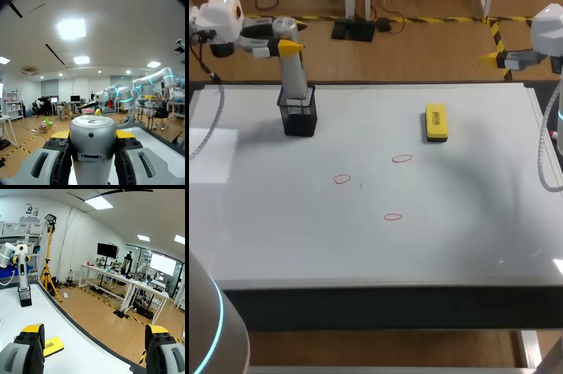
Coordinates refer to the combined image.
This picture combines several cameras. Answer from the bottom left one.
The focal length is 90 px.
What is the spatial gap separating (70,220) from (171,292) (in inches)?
242.53

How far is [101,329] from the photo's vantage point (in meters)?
1.330

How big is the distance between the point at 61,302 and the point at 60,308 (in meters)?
1.494

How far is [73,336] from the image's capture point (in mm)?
308

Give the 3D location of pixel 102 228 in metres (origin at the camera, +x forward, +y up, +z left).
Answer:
(3.466, 2.365, -0.414)

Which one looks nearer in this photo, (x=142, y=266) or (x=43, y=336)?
(x=43, y=336)

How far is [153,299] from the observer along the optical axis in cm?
236.6

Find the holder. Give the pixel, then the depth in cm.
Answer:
(25,298), 39.2 cm

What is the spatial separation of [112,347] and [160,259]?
6.395ft

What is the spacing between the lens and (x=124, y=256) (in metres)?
5.691

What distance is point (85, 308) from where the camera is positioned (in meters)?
1.813

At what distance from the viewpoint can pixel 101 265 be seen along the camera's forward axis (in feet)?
9.816

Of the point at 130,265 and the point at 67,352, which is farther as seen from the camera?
the point at 130,265

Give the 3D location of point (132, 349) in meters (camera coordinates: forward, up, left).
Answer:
(0.940, -0.987, -0.592)

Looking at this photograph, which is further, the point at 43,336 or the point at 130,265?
the point at 130,265

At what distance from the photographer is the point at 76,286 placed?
2.887m

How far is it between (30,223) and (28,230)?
0.162 metres

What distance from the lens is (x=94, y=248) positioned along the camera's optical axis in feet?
11.653

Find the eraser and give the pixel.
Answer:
[53,345]
